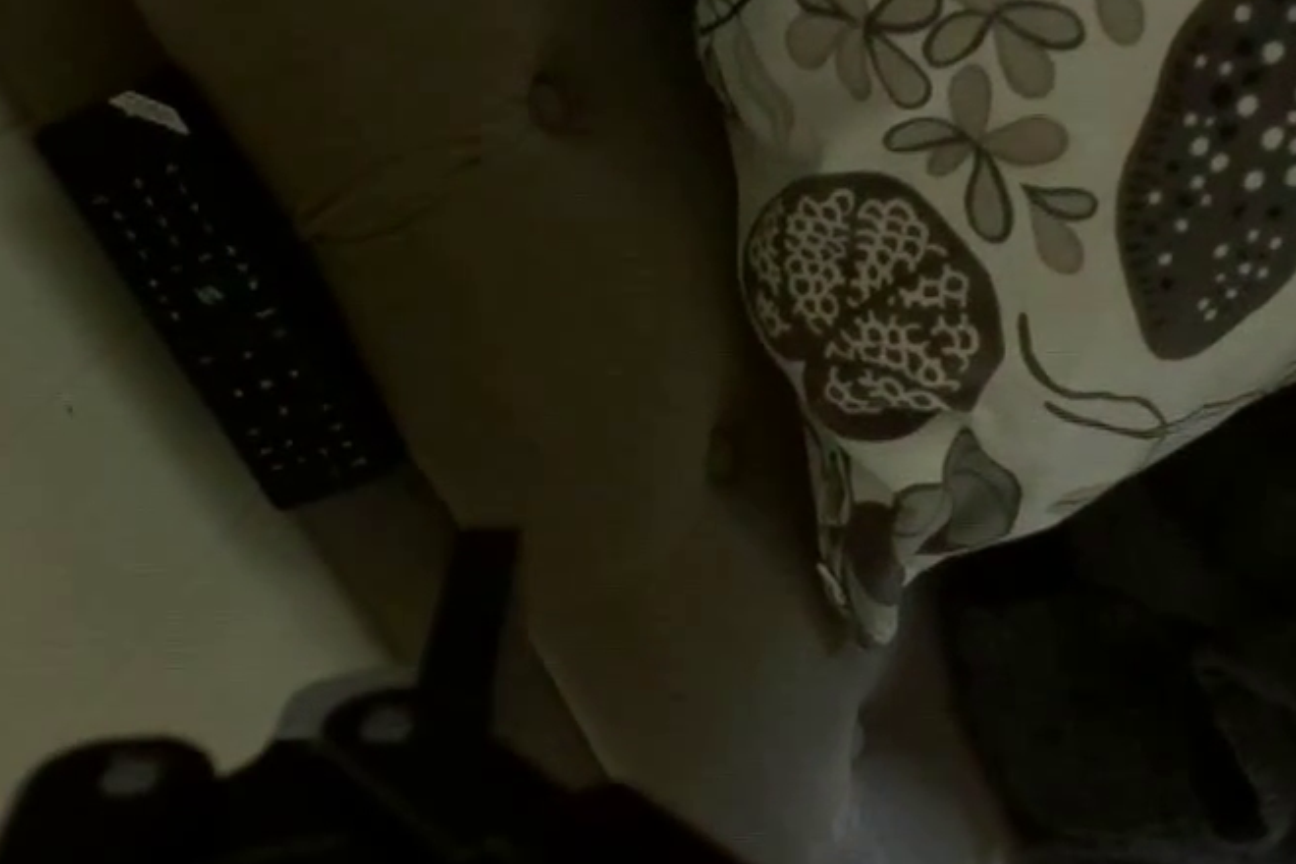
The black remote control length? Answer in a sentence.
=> The object referred to as the black remote control is roughly 6.2 inches long.
